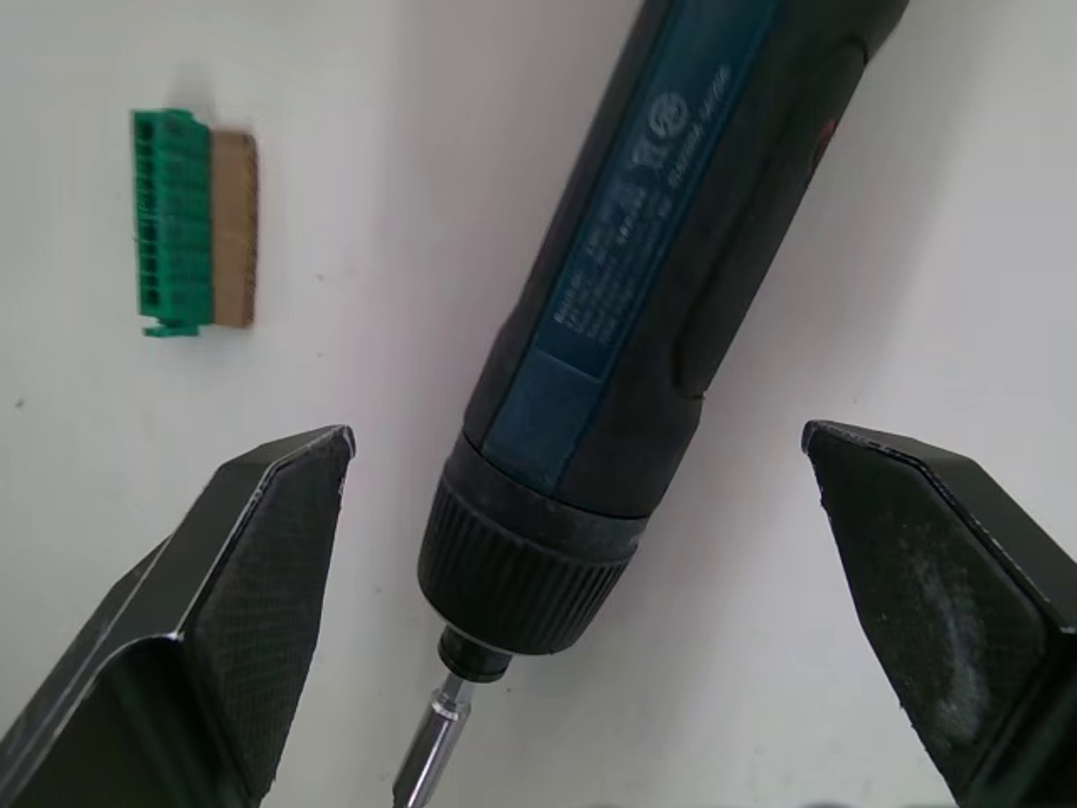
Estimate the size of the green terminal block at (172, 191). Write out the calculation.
Real size ≈ 5.0 cm
Edges: (170, 110), (178, 333)
Size in the image = √((178 − 170)² + (333 − 110)²) = 223 px
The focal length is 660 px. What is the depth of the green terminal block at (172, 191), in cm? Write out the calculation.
Distance from the camera = focal length × real size ÷ size in the image = 660 × 5.0 ÷ 223 = 14.8 cm
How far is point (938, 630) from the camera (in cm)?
7.1
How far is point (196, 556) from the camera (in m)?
0.063
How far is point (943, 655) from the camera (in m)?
0.070
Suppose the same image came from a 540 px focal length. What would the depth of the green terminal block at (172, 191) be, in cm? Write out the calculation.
Distance from the camera = focal length × real size ÷ size in the image = 540 × 5.0 ÷ 223 = 12.1 cm
